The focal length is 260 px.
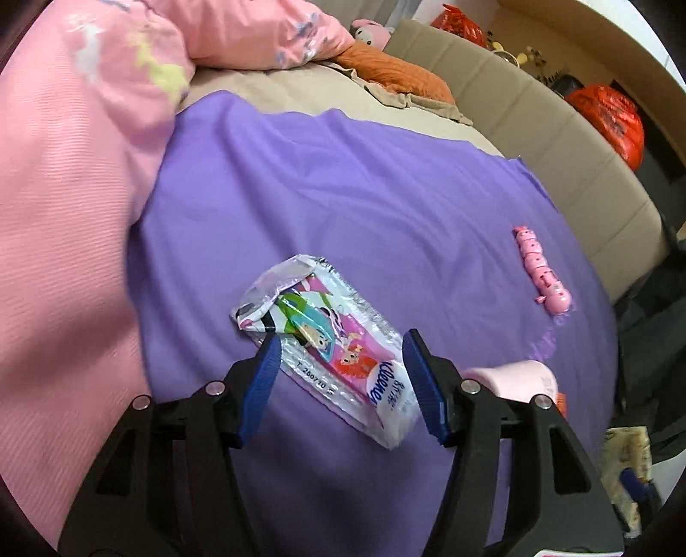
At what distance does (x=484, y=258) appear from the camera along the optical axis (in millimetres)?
241

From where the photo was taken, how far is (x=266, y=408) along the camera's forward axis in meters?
0.105

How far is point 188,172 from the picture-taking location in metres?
0.163

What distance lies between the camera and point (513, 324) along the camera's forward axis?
0.203 metres

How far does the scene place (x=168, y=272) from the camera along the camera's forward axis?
0.385 ft

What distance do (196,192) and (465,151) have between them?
51.4cm

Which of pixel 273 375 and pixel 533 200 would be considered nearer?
pixel 273 375

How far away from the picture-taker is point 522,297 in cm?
23.4

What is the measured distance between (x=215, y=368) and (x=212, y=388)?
3.6 cm

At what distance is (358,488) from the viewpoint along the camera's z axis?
0.094m

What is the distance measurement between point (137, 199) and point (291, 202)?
104 mm

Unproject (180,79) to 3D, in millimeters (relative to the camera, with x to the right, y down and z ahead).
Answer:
(-139, -168, 149)

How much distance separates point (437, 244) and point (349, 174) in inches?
4.08

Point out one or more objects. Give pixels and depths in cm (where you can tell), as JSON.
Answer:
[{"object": "pink duvet", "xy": [64, 192]}, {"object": "purple blanket", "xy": [364, 206], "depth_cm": 21.1}, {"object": "empty Kleenex tissue wrapper", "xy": [325, 342], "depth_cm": 12.9}]

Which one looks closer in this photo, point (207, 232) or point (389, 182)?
point (207, 232)

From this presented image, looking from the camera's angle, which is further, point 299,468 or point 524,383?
point 524,383

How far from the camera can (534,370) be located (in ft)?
0.415

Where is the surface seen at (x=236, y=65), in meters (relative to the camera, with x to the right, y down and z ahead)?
(-0.179, -0.356, 0.318)
